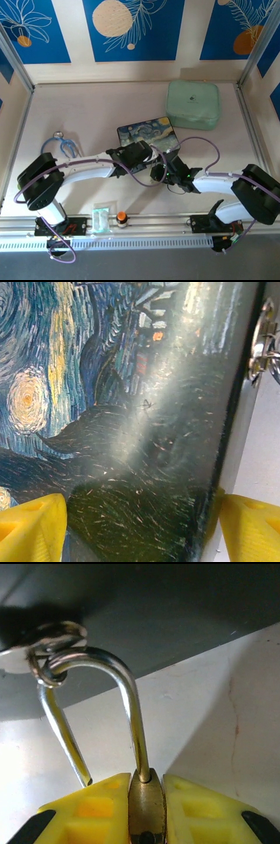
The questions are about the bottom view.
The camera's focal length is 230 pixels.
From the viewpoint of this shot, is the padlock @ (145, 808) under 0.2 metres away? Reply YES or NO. YES.
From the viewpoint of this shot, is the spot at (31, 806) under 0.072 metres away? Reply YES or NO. NO.
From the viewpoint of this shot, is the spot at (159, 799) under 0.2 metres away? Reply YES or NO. YES.
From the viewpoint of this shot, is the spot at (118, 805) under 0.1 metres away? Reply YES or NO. YES.
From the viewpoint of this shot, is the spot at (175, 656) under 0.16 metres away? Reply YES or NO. YES.
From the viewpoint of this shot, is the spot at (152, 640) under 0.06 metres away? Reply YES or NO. NO.
